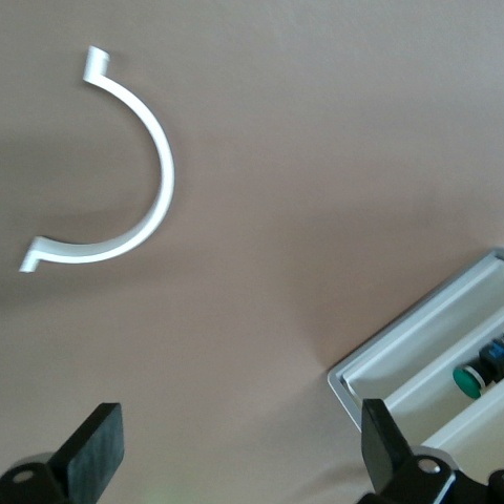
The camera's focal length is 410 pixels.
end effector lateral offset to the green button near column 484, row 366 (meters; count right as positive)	0.25
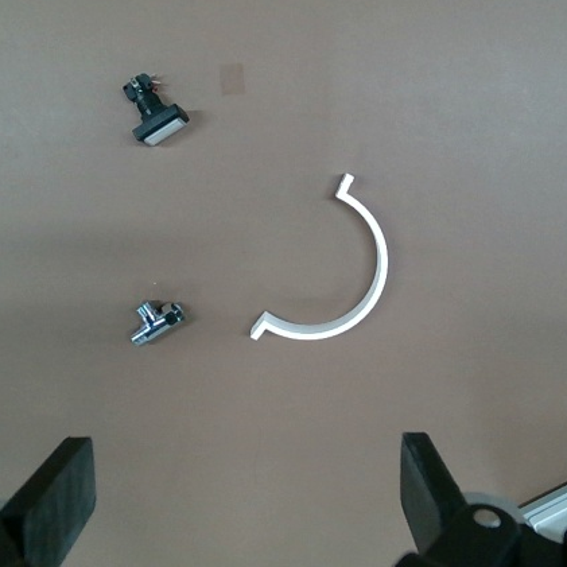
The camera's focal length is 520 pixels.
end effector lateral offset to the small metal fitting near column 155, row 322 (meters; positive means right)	-0.12
